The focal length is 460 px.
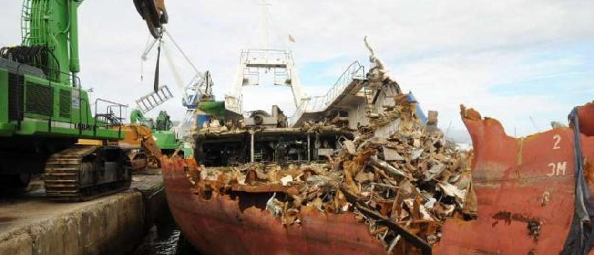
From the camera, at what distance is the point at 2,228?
6662 millimetres

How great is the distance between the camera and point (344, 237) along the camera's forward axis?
18.8ft

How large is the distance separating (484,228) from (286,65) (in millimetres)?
17344

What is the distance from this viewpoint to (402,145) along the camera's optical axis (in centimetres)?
780

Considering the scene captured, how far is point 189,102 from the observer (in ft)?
108

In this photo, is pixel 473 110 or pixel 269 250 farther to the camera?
pixel 269 250

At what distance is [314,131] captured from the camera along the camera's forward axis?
14146 mm

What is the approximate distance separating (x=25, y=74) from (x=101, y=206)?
2.98 metres

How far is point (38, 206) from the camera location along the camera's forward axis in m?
9.30

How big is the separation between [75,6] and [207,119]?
7130 millimetres

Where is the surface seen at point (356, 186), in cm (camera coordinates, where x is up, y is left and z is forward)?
(-86, -88, 674)

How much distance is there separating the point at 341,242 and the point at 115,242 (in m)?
6.52

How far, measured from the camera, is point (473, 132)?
14.2 ft

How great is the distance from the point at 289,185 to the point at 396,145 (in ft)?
6.42

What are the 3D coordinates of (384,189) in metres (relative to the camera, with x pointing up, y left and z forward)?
(-0.89, -1.26, 6.60)

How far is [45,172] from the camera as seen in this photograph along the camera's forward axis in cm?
999

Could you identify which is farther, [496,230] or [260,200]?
[260,200]

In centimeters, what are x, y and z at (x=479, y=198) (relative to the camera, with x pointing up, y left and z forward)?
(-66, -168, 422)

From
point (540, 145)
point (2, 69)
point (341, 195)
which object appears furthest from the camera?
point (2, 69)

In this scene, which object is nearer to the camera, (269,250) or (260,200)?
(269,250)

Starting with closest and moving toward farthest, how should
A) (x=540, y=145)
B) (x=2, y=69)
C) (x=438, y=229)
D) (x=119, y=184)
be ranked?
(x=540, y=145) < (x=438, y=229) < (x=2, y=69) < (x=119, y=184)

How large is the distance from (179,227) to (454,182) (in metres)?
7.31

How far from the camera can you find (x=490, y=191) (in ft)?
13.5
